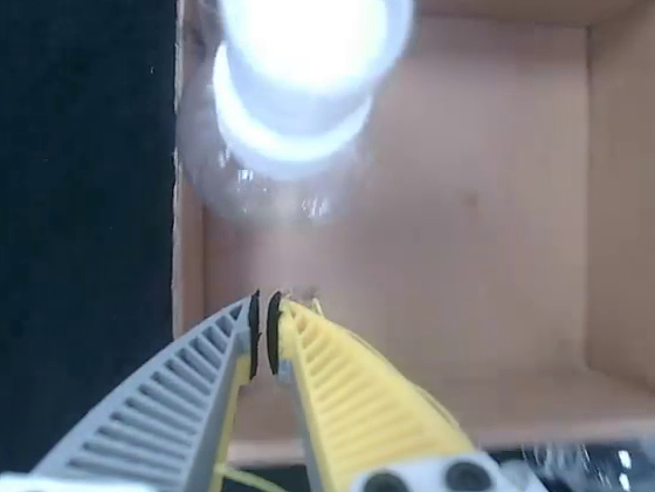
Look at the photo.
Ranking the cardboard box at (481, 233) and the spot at (413, 405) by depth, the farther comes out as the cardboard box at (481, 233).
Ranking the spot at (455, 106) and the spot at (395, 397) by depth, the farther comes out as the spot at (455, 106).
Ranking the spot at (620, 45) and the spot at (300, 339) by depth, the farther comes out as the spot at (620, 45).
From the viewpoint of this photo, the spot at (642, 477) is 0.21 m away.
